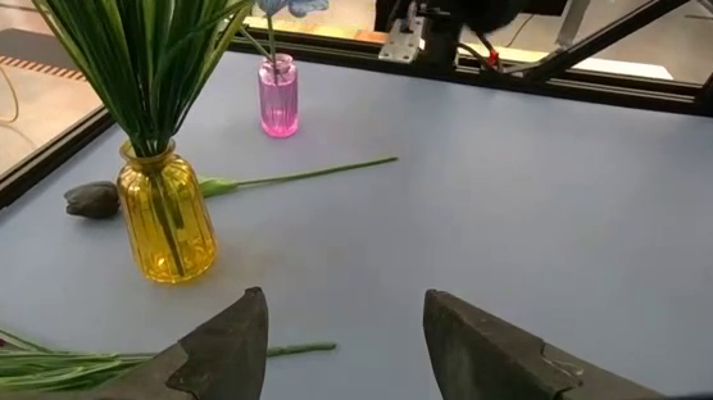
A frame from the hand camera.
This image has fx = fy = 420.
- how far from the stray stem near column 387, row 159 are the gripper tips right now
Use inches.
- around 14.7 in
